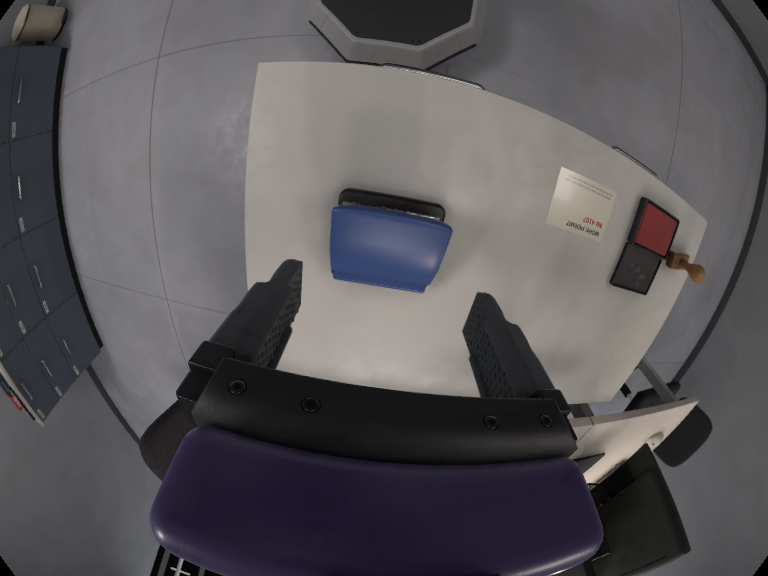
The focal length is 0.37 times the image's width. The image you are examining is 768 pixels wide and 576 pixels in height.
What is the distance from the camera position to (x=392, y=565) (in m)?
0.029

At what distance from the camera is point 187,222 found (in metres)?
0.999

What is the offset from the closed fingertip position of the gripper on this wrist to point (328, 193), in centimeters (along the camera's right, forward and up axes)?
(-6.3, 14.1, 11.0)

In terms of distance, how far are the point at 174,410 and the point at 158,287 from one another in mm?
900

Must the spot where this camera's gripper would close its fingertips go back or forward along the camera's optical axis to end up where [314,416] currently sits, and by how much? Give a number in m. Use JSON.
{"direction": "back", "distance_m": 0.099}

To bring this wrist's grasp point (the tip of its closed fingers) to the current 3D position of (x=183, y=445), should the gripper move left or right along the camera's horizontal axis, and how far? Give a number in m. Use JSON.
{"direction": "left", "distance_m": 0.041}

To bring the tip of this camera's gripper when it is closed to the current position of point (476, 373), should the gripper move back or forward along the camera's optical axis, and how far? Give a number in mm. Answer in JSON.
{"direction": "back", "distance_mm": 28}

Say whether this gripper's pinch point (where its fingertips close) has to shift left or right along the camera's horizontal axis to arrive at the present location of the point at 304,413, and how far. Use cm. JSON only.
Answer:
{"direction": "left", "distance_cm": 1.9}

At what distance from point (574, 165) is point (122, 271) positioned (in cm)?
192.2

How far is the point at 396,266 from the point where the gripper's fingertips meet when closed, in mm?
123

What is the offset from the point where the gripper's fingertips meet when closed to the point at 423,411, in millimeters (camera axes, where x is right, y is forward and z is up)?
(7, -92, -23)

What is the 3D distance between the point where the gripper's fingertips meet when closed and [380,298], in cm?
20.4

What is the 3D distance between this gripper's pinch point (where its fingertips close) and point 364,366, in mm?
287

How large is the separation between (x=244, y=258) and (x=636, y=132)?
180.9cm

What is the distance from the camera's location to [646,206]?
0.264m

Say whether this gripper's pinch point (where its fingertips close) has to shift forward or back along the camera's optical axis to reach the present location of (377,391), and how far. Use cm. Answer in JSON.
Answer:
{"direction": "back", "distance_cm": 8.9}

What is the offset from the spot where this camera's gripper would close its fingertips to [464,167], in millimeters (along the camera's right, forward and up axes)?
(85, 124, 136)

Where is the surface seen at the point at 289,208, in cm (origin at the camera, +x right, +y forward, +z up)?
(-10.8, 30.3, 9.1)

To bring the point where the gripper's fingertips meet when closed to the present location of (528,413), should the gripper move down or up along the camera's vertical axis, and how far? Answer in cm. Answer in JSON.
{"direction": "down", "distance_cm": 2.8}

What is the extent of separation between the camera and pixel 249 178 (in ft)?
0.933
